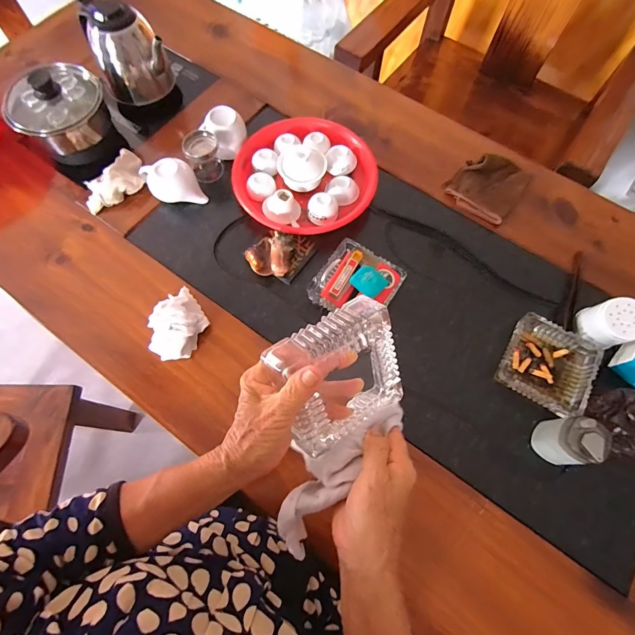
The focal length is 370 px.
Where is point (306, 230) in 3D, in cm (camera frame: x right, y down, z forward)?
(-1.9, -14.8, 62.2)

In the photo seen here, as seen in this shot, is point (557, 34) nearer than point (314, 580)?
No

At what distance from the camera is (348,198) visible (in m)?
0.669

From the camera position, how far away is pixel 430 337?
601mm

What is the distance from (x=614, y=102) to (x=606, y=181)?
2.060ft

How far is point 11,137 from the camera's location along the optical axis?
27.97 inches

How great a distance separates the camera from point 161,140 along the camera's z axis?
77.3 cm

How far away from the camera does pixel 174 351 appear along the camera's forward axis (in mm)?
544

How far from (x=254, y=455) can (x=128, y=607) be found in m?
0.120

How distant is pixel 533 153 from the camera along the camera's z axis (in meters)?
1.215

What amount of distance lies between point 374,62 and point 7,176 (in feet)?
3.006

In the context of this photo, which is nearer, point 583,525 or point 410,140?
point 583,525

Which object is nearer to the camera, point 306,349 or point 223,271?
point 306,349

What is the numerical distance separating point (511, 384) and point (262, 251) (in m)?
0.442

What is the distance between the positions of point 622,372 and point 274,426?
1.773ft

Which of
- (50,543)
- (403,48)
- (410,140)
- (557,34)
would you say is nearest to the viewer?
(50,543)

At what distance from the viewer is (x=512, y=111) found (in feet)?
3.933

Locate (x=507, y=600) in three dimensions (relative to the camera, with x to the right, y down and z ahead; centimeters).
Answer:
(23.6, 35.3, 45.5)

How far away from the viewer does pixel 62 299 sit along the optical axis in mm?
614

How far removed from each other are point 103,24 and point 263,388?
757mm

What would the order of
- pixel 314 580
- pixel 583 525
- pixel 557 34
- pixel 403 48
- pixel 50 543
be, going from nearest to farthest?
pixel 50 543 < pixel 314 580 < pixel 583 525 < pixel 557 34 < pixel 403 48

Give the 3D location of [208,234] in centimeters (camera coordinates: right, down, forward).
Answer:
(-19.3, -14.7, 64.8)

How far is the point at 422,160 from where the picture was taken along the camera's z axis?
2.361 ft
